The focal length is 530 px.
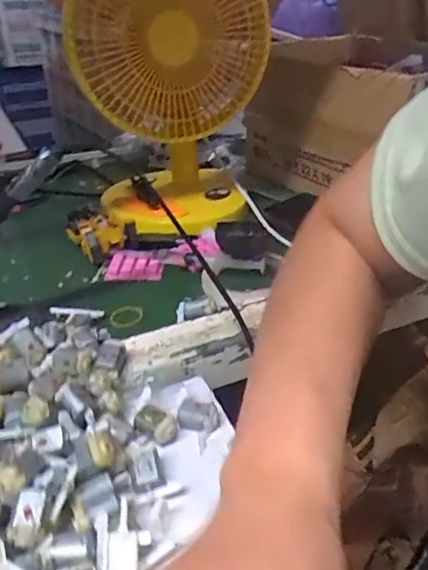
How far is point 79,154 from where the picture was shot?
901 mm

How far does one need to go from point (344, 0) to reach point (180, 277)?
1289 mm

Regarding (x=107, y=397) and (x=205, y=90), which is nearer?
(x=107, y=397)

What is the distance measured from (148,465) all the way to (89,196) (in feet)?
1.718

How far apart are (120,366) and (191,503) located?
0.394 ft

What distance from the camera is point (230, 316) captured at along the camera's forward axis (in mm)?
472

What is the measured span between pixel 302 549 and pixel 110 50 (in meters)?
0.494

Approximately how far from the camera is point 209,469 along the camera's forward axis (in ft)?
1.163

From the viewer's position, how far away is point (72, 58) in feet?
1.707

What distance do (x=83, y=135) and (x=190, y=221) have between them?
1.110m

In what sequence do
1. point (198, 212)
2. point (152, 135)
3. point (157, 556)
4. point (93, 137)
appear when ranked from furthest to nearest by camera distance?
1. point (93, 137)
2. point (198, 212)
3. point (152, 135)
4. point (157, 556)

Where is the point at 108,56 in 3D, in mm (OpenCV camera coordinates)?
(-107, -234, 536)

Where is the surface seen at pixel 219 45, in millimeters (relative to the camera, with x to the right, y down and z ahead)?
(6, -254, 553)

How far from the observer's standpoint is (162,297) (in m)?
0.576

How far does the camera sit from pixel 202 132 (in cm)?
61.8

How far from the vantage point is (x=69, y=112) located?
1585 millimetres

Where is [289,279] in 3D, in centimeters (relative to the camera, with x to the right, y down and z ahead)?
(5.1, -0.4, 35.4)

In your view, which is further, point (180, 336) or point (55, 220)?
point (55, 220)

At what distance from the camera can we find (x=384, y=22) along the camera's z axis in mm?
1419

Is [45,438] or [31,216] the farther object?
[31,216]

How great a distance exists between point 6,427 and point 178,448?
114 mm

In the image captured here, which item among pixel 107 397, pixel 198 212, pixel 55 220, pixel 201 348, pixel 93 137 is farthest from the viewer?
pixel 93 137

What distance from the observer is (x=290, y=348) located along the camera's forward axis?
1.011 feet
